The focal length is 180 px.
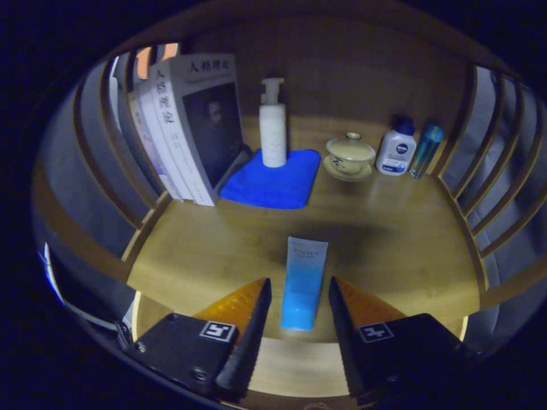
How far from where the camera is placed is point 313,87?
0.234 m

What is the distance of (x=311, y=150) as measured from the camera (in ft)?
1.109

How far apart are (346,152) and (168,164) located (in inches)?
10.64

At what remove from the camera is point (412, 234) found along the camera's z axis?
20.2cm

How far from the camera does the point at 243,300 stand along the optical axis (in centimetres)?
10.1

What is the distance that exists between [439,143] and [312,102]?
253mm

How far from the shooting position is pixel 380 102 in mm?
220

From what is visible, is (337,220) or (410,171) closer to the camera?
(337,220)

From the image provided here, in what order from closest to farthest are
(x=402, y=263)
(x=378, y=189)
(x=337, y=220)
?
(x=402, y=263)
(x=337, y=220)
(x=378, y=189)

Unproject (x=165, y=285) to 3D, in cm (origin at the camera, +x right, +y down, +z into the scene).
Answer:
(-15.0, 11.8, 18.8)

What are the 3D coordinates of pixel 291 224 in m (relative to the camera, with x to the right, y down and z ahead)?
(0.024, 0.029, 0.244)

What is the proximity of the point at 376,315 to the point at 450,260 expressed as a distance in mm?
212

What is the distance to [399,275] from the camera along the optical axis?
164 millimetres

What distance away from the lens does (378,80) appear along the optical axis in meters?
0.188

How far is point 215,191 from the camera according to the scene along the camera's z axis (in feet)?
0.944

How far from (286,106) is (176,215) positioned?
28.1 centimetres

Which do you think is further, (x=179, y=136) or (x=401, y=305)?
(x=179, y=136)

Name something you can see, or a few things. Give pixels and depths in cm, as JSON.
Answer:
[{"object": "teal bottle", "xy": [425, 148], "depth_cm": 24.1}, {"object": "blue cloth", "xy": [274, 182], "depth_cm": 28.2}, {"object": "white-to-blue tube", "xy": [303, 284], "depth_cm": 16.1}, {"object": "saucer", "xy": [347, 176], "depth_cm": 28.1}, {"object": "blue cap", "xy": [405, 127], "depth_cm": 21.7}, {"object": "white pump bottle", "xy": [273, 125], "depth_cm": 27.0}]
